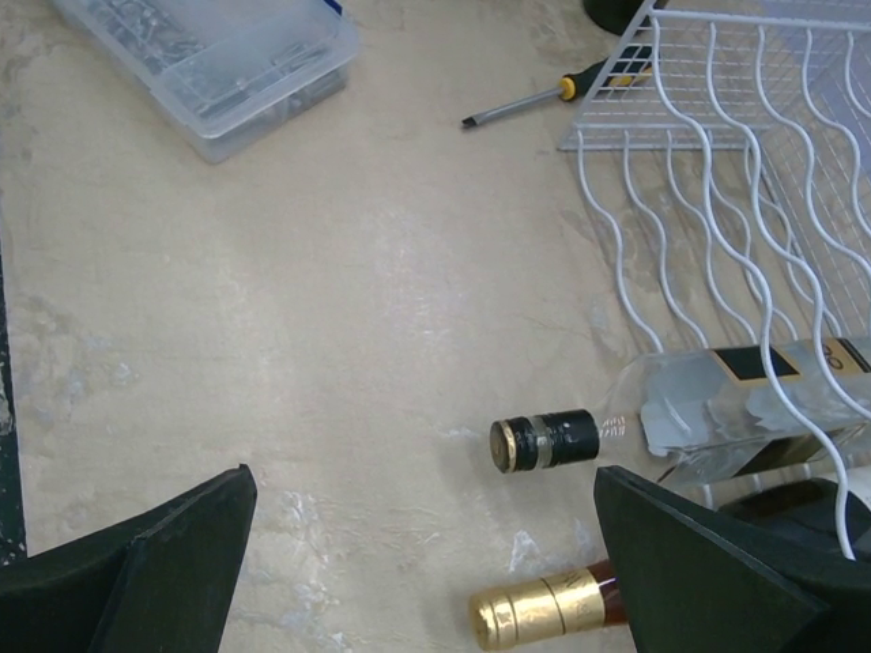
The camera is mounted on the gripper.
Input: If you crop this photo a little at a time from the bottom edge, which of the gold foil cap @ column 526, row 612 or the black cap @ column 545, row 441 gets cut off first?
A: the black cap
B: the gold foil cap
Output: B: the gold foil cap
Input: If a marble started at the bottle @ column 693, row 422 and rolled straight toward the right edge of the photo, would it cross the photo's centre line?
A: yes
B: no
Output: B: no
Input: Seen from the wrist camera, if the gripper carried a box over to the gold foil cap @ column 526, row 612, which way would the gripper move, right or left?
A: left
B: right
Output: B: right
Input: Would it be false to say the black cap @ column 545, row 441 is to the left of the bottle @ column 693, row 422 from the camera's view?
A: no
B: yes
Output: A: no
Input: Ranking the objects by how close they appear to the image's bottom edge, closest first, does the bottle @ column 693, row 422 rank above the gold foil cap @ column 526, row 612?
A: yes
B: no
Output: B: no
